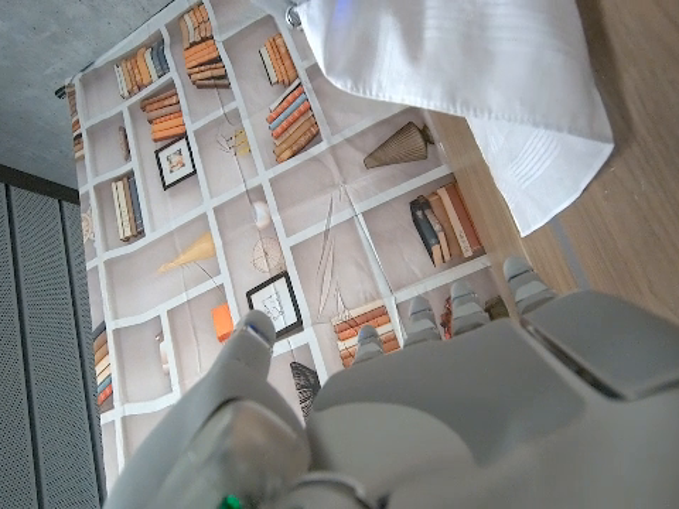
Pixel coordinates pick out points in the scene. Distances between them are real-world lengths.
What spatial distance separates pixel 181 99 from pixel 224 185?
10.32 inches

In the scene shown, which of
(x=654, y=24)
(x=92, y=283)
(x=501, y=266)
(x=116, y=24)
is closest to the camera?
(x=654, y=24)

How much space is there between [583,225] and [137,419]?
78.0 cm

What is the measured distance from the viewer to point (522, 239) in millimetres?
367

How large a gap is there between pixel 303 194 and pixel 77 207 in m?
1.42

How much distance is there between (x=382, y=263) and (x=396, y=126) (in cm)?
25.0

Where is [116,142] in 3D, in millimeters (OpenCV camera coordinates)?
(-557, -257, 827)

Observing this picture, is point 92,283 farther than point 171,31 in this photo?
No

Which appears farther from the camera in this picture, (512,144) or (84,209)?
(84,209)

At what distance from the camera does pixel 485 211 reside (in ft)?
1.50

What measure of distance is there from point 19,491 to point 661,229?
1.61 meters

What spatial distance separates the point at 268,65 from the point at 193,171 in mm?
277

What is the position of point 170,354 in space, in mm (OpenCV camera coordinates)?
(-338, 186, 639)

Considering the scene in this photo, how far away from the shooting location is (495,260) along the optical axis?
0.49m

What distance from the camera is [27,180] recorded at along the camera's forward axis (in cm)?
135.8

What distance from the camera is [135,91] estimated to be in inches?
33.22

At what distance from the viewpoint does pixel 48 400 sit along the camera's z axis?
3.769ft

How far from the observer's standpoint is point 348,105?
2.138ft

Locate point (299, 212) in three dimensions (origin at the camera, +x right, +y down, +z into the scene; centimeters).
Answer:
(-7.8, -7.4, 62.7)

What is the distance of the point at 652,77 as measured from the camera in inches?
5.83

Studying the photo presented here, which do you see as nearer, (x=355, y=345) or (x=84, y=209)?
(x=355, y=345)

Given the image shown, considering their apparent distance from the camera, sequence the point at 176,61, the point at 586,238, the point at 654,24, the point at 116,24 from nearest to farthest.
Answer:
1. the point at 654,24
2. the point at 586,238
3. the point at 176,61
4. the point at 116,24

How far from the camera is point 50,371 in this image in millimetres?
1187
